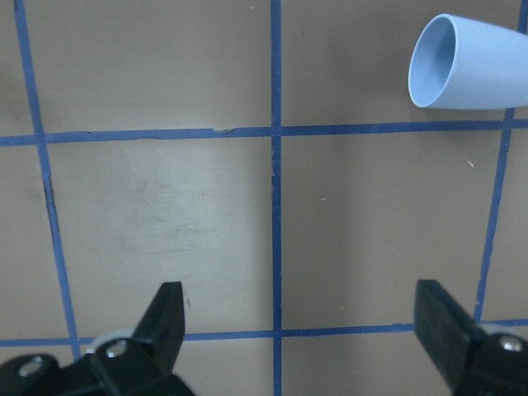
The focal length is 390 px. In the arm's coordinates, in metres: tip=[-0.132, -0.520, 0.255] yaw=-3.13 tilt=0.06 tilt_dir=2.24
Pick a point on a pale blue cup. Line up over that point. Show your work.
Pale blue cup: pixel (468, 62)
Going straight down, the gripper lands at: (277, 172)
Error right in the picture ≈ 0.152 m
Error up in the picture ≈ 0.101 m
Picture right, in the arm's axes = (cos(yaw), sin(yaw)) = (cos(-3.13), sin(-3.13)) = (-1.000, -0.012)
Picture up, in the arm's axes = (-sin(yaw), cos(yaw)) = (0.012, -1.000)
Move = error right · picture right + error up · picture up = 0.152 · (-1.000, -0.012) + 0.101 · (0.012, -1.000) = (-0.151, -0.103) m
Target = tip + move = (-0.132, -0.520) + (-0.151, -0.103) = (-0.283, -0.623) m
Distance to move = √((-0.151)² + (-0.103)²) = 0.183 m
Lined up already (within 0.02 m)? 0.183 ≥ 0.02, so no
